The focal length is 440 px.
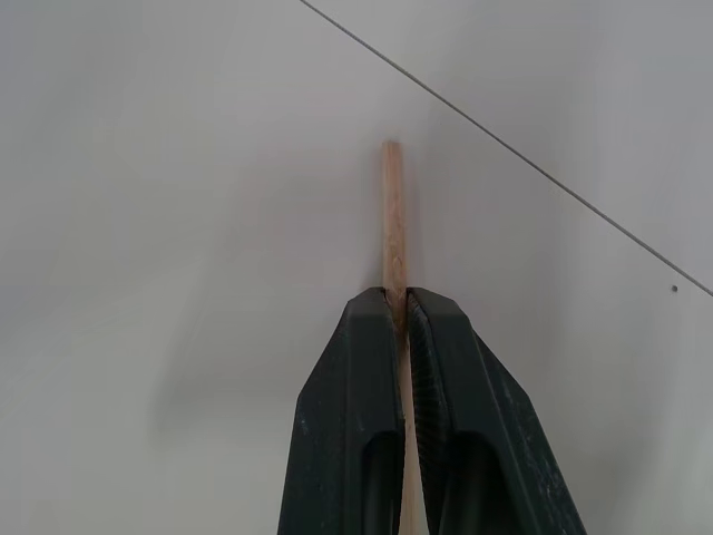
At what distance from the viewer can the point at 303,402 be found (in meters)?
0.065

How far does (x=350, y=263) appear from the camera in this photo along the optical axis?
4.05 inches

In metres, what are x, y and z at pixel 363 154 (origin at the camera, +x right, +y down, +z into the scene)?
(0.002, -0.029, 0.109)

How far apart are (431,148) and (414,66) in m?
0.025

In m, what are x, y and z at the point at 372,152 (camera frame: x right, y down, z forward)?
(0.004, -0.029, 0.109)

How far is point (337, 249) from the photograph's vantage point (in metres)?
0.103

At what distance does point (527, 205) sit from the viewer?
0.378 feet

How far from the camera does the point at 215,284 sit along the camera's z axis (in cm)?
9.9

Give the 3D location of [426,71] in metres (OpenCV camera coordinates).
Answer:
(0.019, -0.054, 0.118)

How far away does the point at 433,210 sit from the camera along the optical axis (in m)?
0.109

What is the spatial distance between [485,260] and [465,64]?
5.6cm

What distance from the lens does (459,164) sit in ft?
0.373

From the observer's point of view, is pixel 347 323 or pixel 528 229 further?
pixel 528 229

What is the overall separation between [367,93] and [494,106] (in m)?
0.035

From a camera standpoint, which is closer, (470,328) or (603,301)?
(470,328)

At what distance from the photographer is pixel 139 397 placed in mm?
95

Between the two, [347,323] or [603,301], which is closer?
[347,323]

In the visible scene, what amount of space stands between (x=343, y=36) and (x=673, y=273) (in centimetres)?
11.1

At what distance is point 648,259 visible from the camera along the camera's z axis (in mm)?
120

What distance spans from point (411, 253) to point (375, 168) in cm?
2.3

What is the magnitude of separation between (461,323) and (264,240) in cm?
4.9
